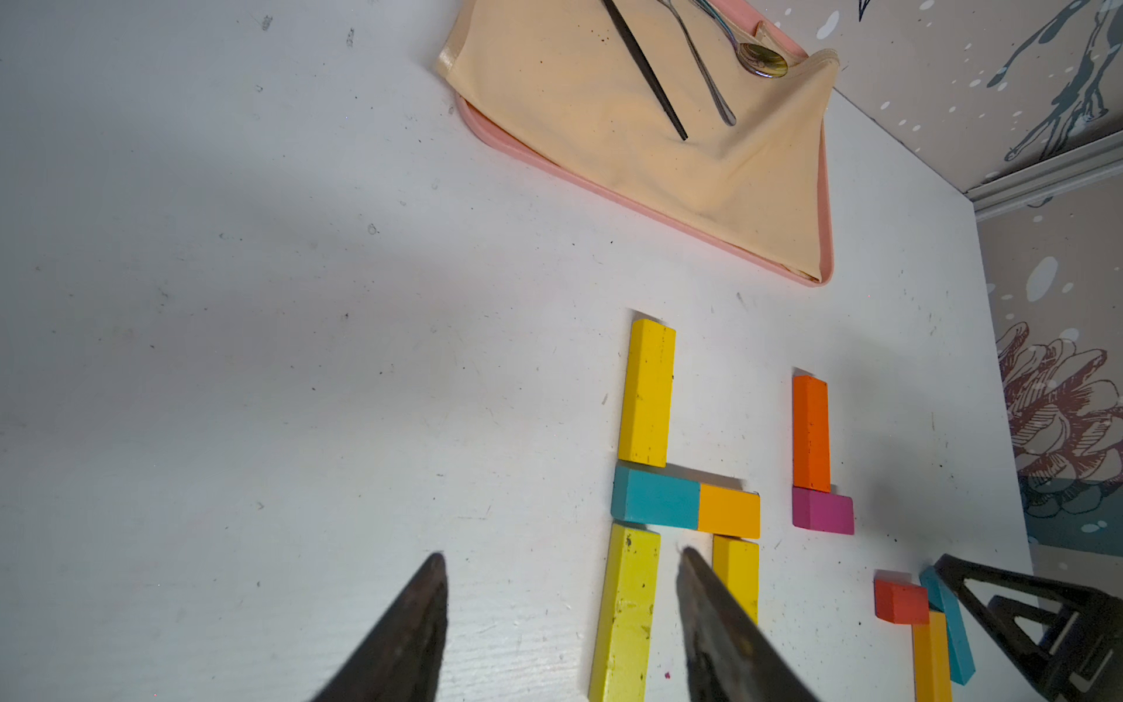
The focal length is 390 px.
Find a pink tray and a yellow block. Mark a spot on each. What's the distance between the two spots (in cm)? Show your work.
Pink tray: at (497, 140), depth ≈ 24.8 cm
Yellow block: at (617, 681), depth ≈ 21.8 cm
Gap in the image plane ≈ 30.4 cm
Depth gap = 24.8 − 21.8 = 3.0 cm
Distance = √(gap in the image plane² + depth gap²) = √(30.4² + 3.0²) = 30.5 cm
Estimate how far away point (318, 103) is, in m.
0.212
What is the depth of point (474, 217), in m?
0.242
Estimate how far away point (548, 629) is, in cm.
21.9
